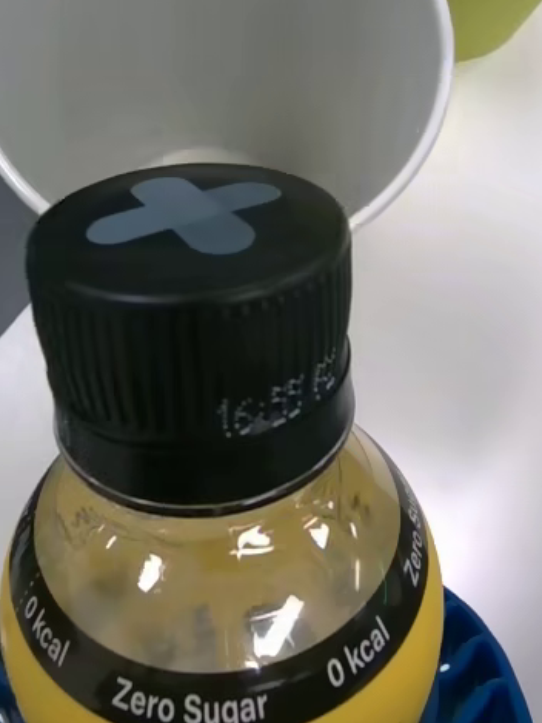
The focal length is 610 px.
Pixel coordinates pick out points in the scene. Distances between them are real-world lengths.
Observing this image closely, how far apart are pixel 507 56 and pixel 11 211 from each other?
1.436 ft

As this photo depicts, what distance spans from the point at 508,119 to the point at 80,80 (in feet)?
1.18

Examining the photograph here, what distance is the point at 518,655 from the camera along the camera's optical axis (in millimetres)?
436

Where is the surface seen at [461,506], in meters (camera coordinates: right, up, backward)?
(0.140, -0.107, -0.453)

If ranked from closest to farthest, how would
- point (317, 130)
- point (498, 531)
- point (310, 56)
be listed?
point (310, 56)
point (317, 130)
point (498, 531)

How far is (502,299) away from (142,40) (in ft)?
1.06

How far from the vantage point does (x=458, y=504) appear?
0.45 meters

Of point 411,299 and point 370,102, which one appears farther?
point 411,299

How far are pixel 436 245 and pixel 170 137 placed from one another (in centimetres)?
22.7

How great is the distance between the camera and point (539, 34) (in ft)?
1.78

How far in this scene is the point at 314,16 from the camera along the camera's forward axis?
1.116 ft

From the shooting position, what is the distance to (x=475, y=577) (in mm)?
444

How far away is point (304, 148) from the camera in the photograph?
44.6 centimetres

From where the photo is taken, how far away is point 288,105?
42.0 centimetres

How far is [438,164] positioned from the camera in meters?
0.51

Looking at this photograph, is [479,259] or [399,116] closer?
[399,116]

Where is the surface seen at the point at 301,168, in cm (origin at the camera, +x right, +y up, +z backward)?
(2.2, 14.6, -46.4)
